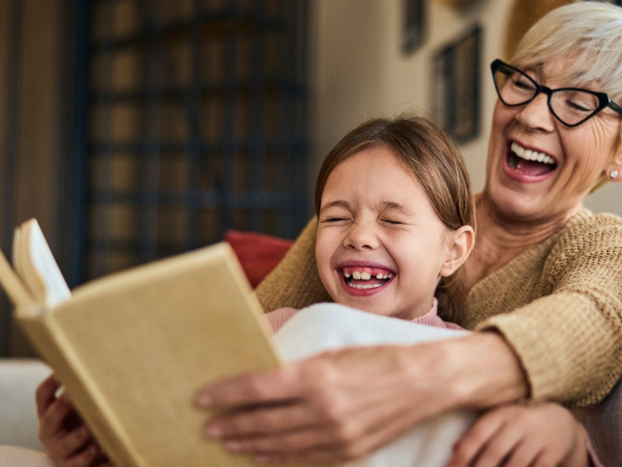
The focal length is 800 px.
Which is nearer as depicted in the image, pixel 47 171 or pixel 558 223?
pixel 558 223

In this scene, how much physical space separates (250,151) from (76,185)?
958mm

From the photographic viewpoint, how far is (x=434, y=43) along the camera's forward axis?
2832 millimetres

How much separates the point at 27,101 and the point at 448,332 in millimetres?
4859

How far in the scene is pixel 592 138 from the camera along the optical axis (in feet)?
4.27

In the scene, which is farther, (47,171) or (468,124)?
(47,171)

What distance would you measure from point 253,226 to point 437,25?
202 cm

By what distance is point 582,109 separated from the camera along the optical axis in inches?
50.7

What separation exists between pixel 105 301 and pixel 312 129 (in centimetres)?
416

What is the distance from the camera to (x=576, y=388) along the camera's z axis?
86 cm

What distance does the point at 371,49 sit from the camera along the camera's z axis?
3659mm

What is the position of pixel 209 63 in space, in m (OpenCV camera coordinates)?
(-0.64, -1.07, 4.99)

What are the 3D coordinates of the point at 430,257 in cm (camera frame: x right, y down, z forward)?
(17, 4, 116)

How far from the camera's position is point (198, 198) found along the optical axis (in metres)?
4.32

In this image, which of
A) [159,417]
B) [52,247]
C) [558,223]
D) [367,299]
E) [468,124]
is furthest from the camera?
[52,247]

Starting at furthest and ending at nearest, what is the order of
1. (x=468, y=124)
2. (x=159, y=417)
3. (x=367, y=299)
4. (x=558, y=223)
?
(x=468, y=124) → (x=558, y=223) → (x=367, y=299) → (x=159, y=417)

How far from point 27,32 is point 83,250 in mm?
1756

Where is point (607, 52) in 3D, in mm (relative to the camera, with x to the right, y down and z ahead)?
(471, -287, 1263)

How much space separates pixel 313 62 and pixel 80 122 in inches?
55.3

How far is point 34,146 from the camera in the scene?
515 centimetres

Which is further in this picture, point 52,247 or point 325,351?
point 52,247

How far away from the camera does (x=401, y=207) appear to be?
1134mm

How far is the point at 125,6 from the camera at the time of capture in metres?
5.20
